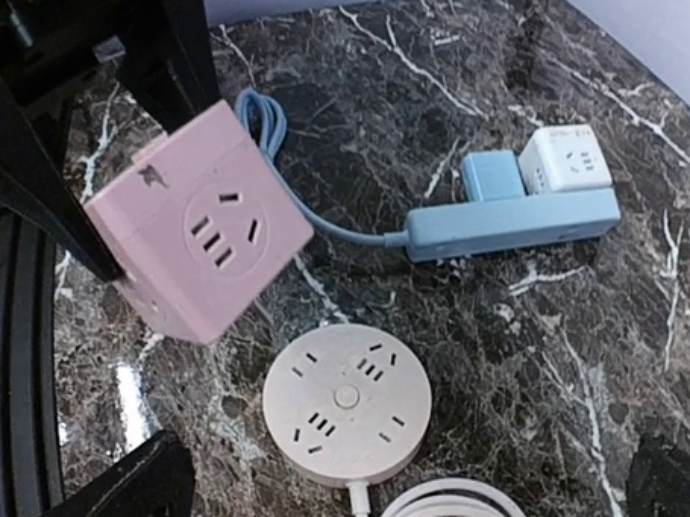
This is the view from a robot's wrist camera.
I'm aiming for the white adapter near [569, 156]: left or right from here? Right
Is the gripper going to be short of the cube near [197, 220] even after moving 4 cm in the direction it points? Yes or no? Yes
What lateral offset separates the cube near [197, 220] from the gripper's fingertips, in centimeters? Left by 6.6 cm
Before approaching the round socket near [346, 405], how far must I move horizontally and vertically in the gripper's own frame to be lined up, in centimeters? Left by 3.8 cm / down by 14.0 cm
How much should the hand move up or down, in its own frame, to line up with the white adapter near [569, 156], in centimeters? Down by 5.0 cm
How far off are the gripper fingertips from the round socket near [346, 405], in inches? 8.1 in
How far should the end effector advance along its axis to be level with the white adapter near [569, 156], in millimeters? 317 mm
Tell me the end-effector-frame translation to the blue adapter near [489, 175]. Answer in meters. Right by 0.058 m / down by 0.060 m / forward by 0.301 m
